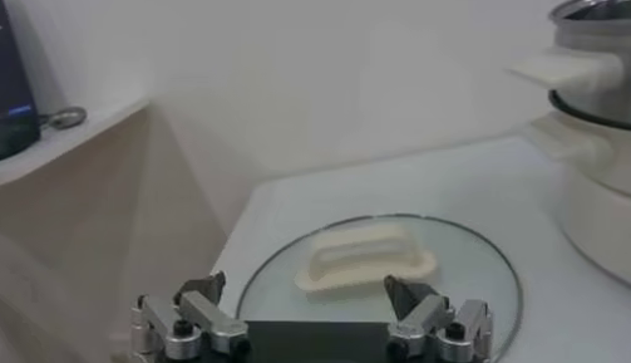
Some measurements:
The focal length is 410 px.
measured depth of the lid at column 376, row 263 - 0.41 m
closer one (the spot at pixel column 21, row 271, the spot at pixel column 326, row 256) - the spot at pixel column 326, row 256
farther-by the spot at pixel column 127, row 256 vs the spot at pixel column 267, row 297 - 0.44 m
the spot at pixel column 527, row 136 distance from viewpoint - 0.38 m
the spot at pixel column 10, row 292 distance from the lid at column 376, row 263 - 1.04 m
